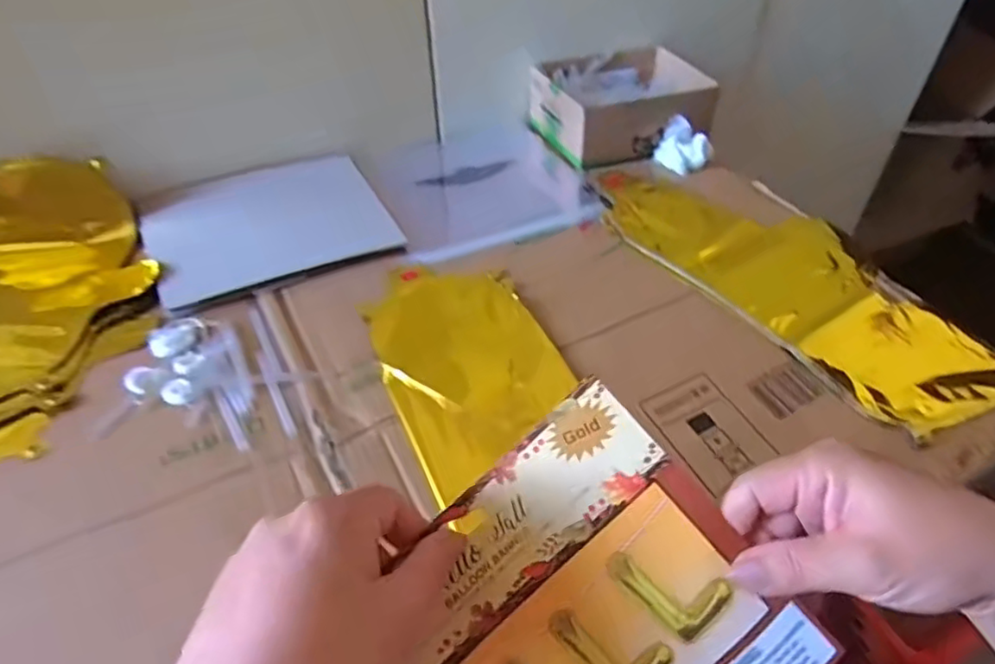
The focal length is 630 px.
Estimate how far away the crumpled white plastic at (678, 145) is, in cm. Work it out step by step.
Opposite edges: (663, 129), (709, 161)
Real size ≈ 6.3 cm
Size in the image = √((709 − 663)² + (161 − 129)²) = 56 px
Distance from the camera = focal length × real size ÷ size in the image = 630 × 6.3 ÷ 56 = 70.9 cm
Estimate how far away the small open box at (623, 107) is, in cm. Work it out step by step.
Opposite edges: (528, 122), (719, 91)
Real size ≈ 22.4 cm
Size in the image = √((719 − 528)² + (122 − 91)²) = 193 px
Distance from the camera = focal length × real size ÷ size in the image = 630 × 22.4 ÷ 193 = 73.1 cm
